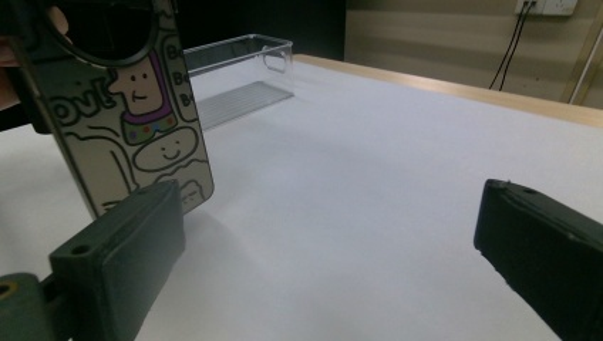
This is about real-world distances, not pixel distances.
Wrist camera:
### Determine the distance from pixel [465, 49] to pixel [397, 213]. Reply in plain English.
distance from pixel [465, 49] to pixel [397, 213] is roughly 1414 mm

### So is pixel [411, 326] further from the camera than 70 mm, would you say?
yes

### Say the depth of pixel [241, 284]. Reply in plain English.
Relative to the camera, pixel [241, 284] sits at a depth of 191 mm.

